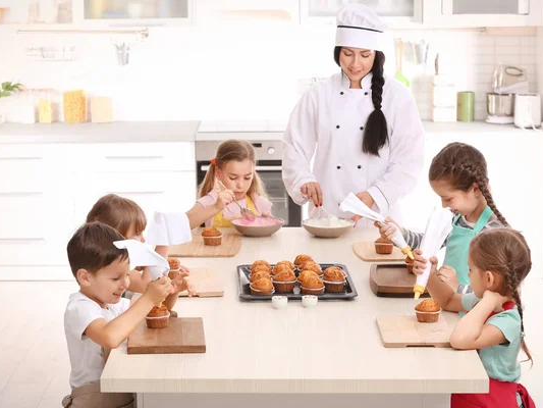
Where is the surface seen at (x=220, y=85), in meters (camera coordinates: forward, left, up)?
(6.47, 0.36, 0.84)

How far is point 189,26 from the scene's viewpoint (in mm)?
6074

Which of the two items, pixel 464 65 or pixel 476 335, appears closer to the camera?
pixel 476 335

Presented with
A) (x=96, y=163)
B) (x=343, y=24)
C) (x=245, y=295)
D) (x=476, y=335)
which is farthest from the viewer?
(x=96, y=163)

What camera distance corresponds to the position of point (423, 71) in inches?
255

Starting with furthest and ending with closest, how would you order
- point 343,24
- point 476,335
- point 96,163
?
point 96,163
point 343,24
point 476,335

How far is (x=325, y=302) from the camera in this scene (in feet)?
8.76

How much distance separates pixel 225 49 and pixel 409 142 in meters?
2.81

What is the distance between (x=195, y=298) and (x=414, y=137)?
1.54 m

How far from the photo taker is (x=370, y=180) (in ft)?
13.1

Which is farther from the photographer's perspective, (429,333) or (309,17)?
(309,17)

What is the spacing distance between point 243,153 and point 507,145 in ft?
8.51

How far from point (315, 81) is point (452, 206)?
3459 millimetres

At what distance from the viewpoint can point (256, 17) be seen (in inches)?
250

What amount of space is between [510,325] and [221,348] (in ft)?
2.46

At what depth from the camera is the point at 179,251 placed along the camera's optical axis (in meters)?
3.26

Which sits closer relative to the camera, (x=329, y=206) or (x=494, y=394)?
(x=494, y=394)

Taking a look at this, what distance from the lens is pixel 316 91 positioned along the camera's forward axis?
4.05 m

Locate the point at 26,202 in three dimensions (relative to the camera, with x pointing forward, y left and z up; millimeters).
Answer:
(5923, 1570, 10)

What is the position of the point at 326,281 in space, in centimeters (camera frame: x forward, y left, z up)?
(273, -16, -23)

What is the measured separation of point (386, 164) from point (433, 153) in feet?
6.48

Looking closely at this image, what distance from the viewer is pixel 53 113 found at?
6.47 metres

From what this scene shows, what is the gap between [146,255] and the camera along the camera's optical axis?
2250 mm
